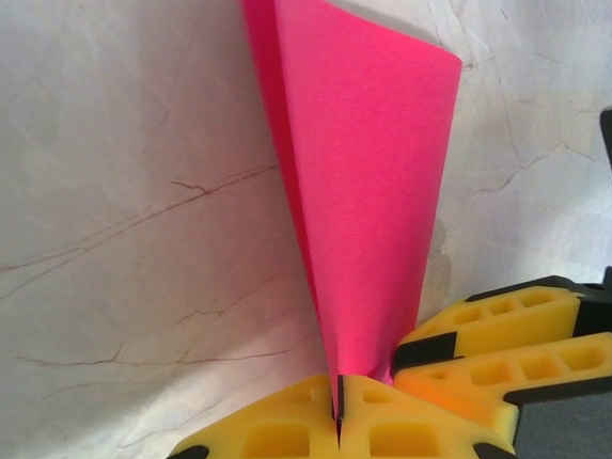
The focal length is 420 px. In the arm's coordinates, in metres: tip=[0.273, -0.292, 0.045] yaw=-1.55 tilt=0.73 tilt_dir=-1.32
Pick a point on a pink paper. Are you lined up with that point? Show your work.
Pink paper: at (359, 94)
Where the gripper would land, going straight down: (271, 349)
Gap right in the picture ~ 0.026 m
Gap up in the picture ~ 0.064 m
Picture right, in the arm's axes = (cos(yaw), sin(yaw)) = (cos(-1.55), sin(-1.55)) = (0.021, -1.000)
Picture up, in the arm's axes = (-sin(yaw), cos(yaw)) = (1.000, 0.021)
Move = gap right * picture right + gap up * picture up = 0.026 * (0.021, -1.000) + 0.064 * (1.000, 0.021) = (0.065, -0.025) m
New position = tip + move = (0.273, -0.292) + (0.065, -0.025) = (0.338, -0.317) m
Length of the move = sqrt(0.065**2 + (-0.025)**2) = 0.070 m
Lined up (within 0.02 m)? 0.070 >= 0.02, so no
